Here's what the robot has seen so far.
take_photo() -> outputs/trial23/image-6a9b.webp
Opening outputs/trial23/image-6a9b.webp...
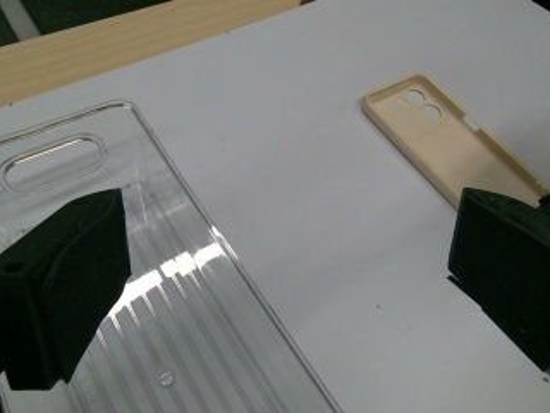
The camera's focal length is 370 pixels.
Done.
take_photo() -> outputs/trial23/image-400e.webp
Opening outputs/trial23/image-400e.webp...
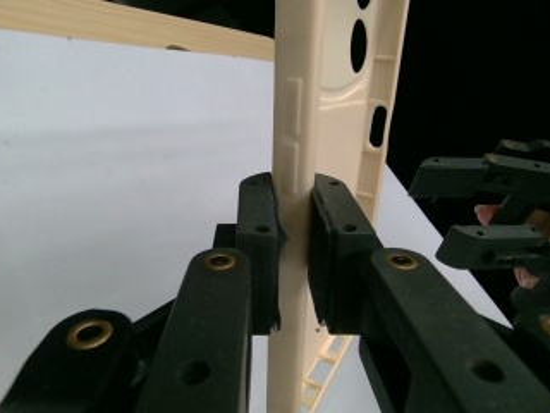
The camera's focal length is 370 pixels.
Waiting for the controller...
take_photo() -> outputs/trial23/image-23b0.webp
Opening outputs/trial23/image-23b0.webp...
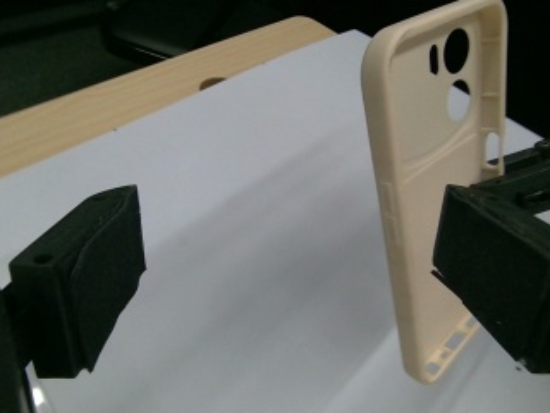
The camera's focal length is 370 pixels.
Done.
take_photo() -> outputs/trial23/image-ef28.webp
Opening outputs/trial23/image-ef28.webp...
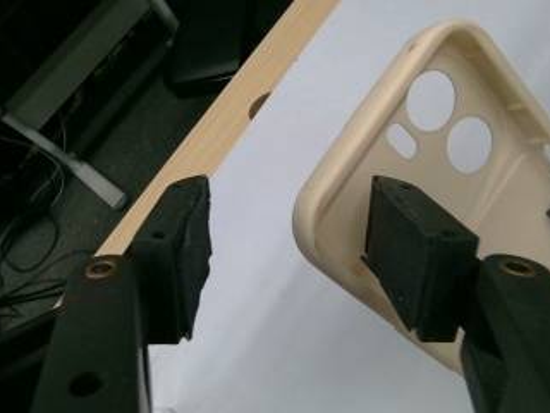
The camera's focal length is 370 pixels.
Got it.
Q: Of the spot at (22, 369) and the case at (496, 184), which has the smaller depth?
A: The spot at (22, 369).
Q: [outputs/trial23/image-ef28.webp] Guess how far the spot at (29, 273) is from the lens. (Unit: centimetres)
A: 140.2 centimetres.
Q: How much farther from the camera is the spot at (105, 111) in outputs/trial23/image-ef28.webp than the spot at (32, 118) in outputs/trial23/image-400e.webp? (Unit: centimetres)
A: 148.0 centimetres.
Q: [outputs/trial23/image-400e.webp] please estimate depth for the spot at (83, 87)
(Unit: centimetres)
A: 29.8 centimetres.
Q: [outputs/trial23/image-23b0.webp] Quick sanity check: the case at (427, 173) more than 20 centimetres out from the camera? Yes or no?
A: No.
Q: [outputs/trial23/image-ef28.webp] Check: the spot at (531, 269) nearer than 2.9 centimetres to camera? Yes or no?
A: No.
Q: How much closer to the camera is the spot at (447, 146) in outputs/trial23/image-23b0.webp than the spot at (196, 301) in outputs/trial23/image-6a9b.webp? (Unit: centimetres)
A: 5.1 centimetres.
